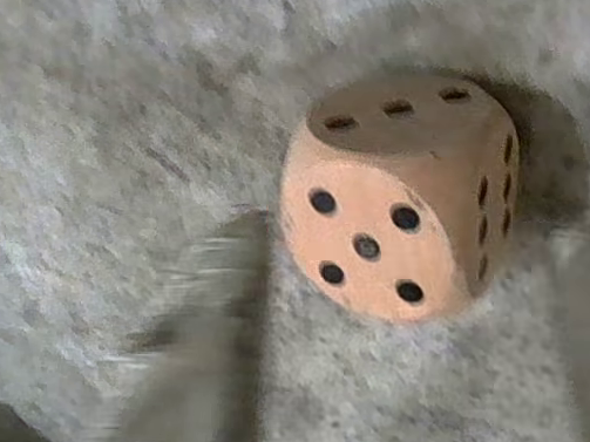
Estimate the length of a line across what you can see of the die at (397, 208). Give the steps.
Physical size ≈ 6.5 cm
Edges: (384, 320), (413, 72)
Apparent size = √((413 - 384)² + (320 - 72)²) = 250 px
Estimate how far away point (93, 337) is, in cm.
36.2
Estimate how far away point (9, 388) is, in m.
0.437
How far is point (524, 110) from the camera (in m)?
0.199
